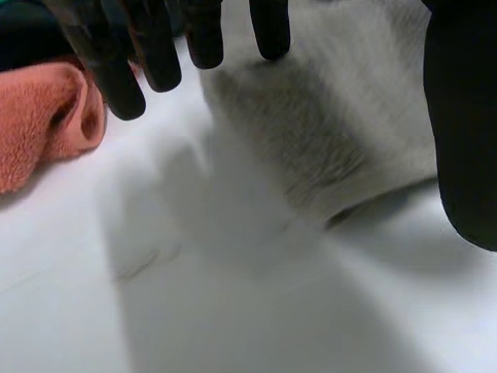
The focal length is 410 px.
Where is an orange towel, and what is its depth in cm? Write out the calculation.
Position in the image: (13, 121)
Edges: (7, 72), (29, 176)
Size in pixels = √((29 - 7)² + (176 - 72)²) = 106 px
True size ≈ 5.2 cm
Distance = focal length × true size / size in pixels = 410 × 5.2 / 106 = 20.1 cm
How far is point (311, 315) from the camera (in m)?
0.151
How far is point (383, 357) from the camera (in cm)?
13.9
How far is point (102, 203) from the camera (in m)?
0.194
